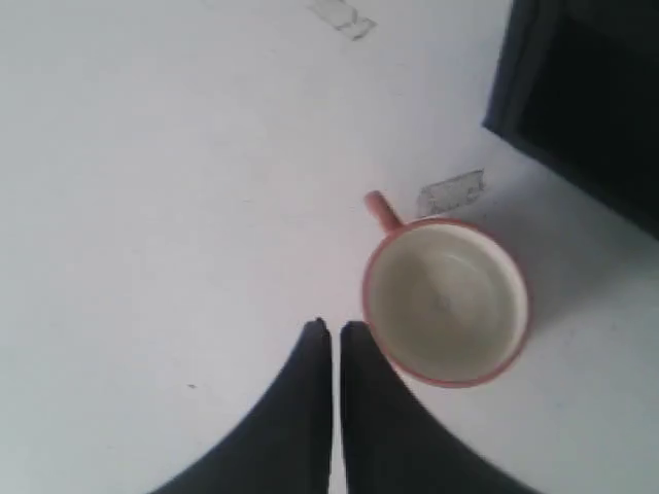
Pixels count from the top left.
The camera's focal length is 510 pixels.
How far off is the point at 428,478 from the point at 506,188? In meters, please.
0.308m

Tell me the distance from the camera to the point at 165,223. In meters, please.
0.396m

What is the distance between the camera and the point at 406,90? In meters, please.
0.376m

